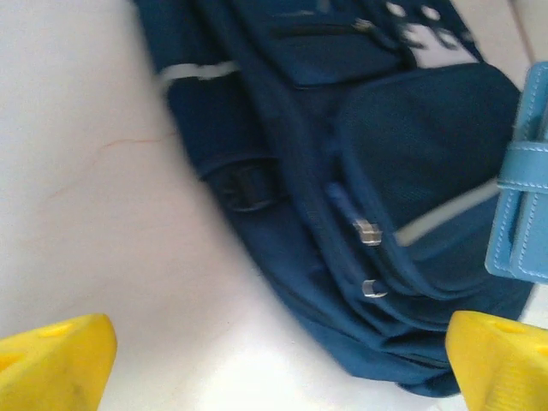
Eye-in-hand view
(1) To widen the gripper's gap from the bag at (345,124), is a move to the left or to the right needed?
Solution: Left.
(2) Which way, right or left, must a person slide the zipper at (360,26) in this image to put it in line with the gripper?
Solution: Left.
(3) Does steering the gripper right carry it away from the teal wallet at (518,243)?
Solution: No.
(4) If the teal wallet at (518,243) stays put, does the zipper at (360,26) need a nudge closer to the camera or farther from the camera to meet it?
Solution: Closer.
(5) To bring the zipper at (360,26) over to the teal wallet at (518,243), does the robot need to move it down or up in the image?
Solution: Down.
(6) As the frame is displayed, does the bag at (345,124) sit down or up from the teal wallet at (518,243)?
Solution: Up.
